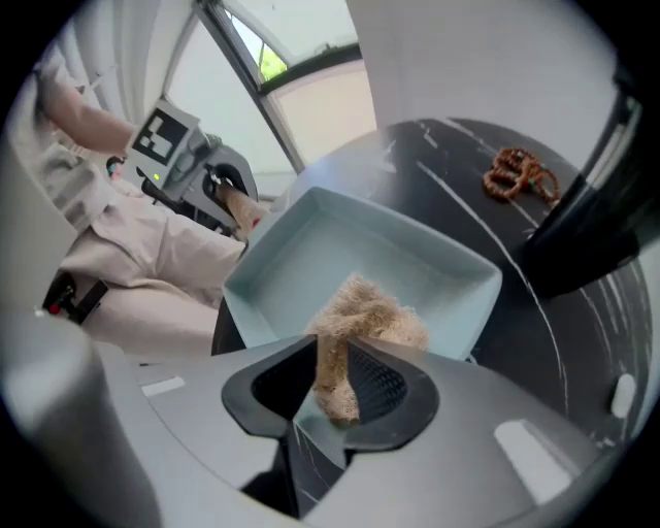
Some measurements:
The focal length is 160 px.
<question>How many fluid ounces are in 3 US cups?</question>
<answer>There are 24 US fluid ounces in 3 US cups.</answer>
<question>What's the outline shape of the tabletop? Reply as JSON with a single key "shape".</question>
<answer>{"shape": "round"}</answer>
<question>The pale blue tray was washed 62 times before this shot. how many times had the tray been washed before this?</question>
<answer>62 times</answer>
<question>How long would a straight line from the scrubber at <372, 316> to the spot at <234, 244> be? Give it in centimetres. No need to be exact. Just the number.</question>
<answer>46</answer>
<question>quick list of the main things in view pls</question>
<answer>table, pale blue tray, tan fibrous clump, brown beads, black gripper jaws, seated person, handheld device with a marker</answer>
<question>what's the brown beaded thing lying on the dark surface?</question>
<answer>a beaded bracelet or string of beads</answer>
